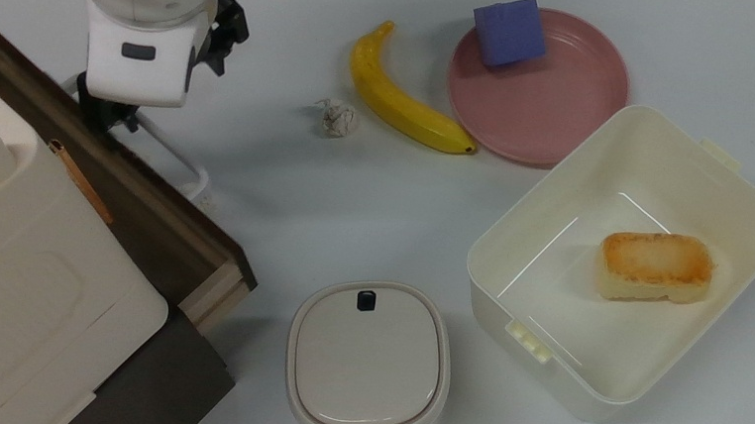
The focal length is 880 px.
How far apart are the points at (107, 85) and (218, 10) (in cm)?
16.0
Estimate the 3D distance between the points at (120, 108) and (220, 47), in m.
0.098
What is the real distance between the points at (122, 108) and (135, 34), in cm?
16.0
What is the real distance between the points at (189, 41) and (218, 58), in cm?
18.4
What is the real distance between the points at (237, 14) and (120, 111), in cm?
12.7
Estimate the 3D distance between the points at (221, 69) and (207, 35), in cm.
13.5
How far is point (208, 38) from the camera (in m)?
0.676
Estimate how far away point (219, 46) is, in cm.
75.9
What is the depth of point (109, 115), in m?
0.714
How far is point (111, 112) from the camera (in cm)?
71.2
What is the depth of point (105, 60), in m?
0.589
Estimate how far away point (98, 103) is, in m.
0.688
